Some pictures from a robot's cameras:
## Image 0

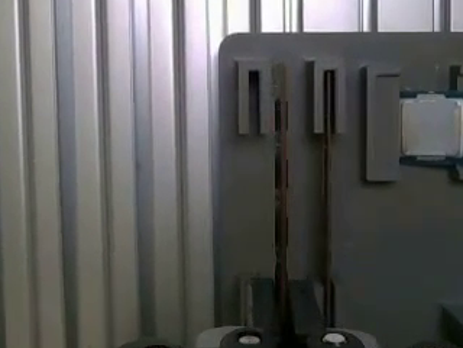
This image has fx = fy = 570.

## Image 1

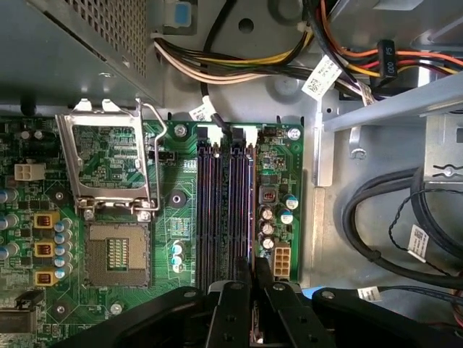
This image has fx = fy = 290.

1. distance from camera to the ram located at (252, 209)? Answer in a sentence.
Along the camera's viewing axis, the ram located at (252, 209) is 6.9 in out.
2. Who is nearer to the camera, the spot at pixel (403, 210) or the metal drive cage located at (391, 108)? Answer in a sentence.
Comparing how far the spot at pixel (403, 210) and the metal drive cage located at (391, 108) are from the camera, the nearer is the metal drive cage located at (391, 108).
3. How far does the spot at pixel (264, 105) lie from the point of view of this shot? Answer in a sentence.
The camera sees the spot at pixel (264, 105) at a depth of 7.5 in.
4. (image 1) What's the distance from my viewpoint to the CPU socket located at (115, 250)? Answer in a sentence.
From the look of it, the CPU socket located at (115, 250) is 7.2 in from the camera.
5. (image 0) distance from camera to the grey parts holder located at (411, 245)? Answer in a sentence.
The camera is separated from the grey parts holder located at (411, 245) by 11.9 in.
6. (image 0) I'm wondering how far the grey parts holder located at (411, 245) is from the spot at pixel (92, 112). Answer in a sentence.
Going straight from the spot at pixel (92, 112) to the grey parts holder located at (411, 245) covers 7.1 in.
